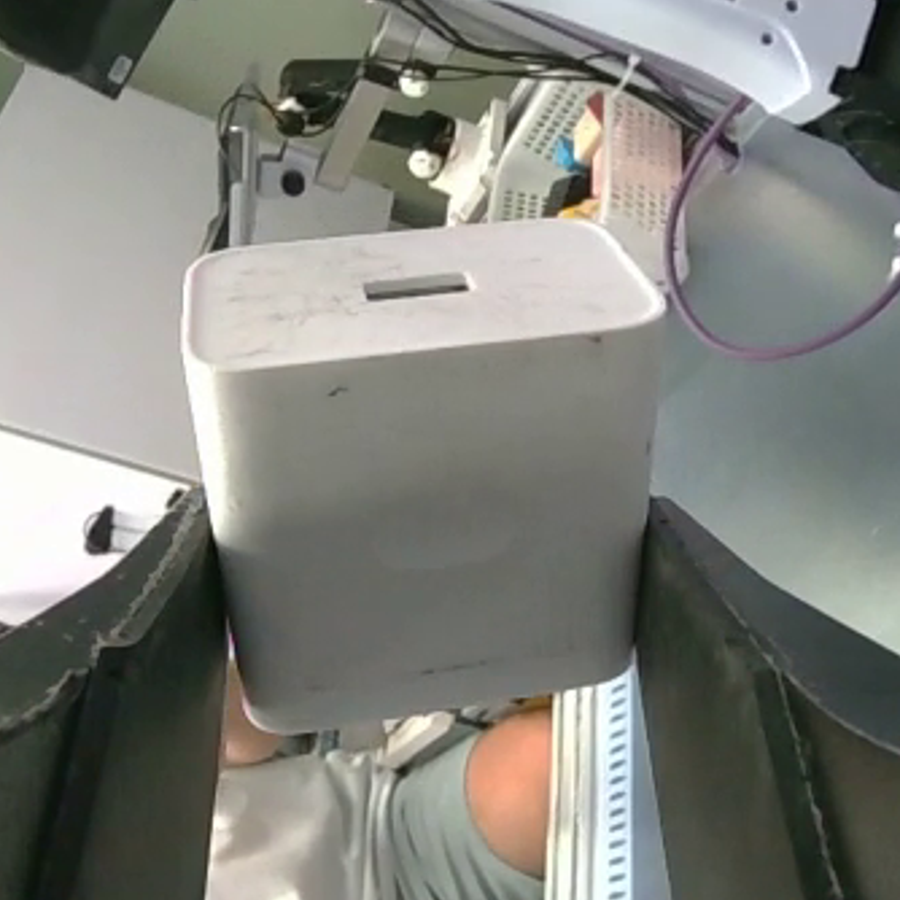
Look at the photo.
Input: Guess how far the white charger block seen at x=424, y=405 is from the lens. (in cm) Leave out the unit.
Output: 11.2
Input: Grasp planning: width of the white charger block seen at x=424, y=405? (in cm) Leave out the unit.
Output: 5.0
